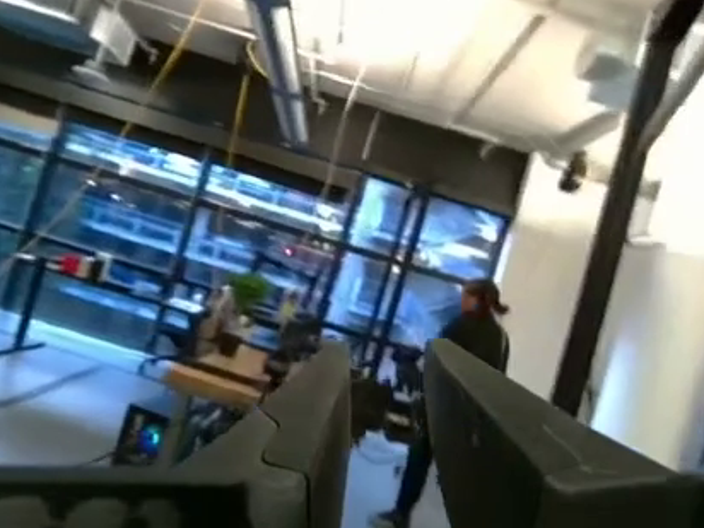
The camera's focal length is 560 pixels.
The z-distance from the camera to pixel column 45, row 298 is 483.6 centimeters.
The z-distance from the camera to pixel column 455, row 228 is 471.7 centimeters.
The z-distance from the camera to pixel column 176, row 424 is 232.7 centimeters.
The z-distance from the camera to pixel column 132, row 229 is 480.5 centimeters.
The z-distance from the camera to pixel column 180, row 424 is 232.8 centimeters.
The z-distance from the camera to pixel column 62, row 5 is 392.1 centimeters.
